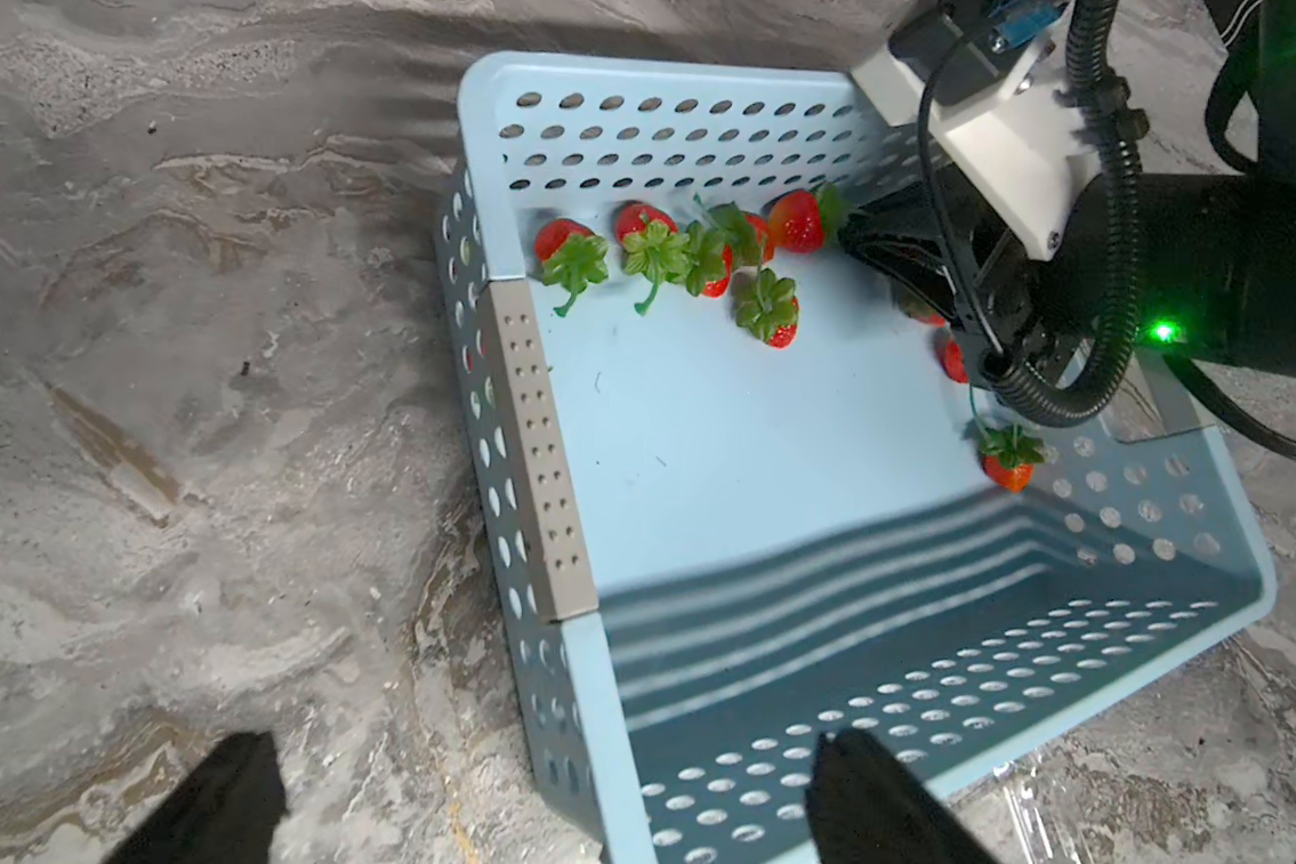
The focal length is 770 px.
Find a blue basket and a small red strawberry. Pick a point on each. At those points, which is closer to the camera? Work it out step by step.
Blue basket: at (772, 570), depth ~ 30.5 cm
Small red strawberry: at (1008, 446), depth ~ 36.2 cm
Comparison: 30.5 < 36.2
Answer: blue basket
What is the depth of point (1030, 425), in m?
0.364
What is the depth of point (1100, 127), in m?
0.248
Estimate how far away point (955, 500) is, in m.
0.356
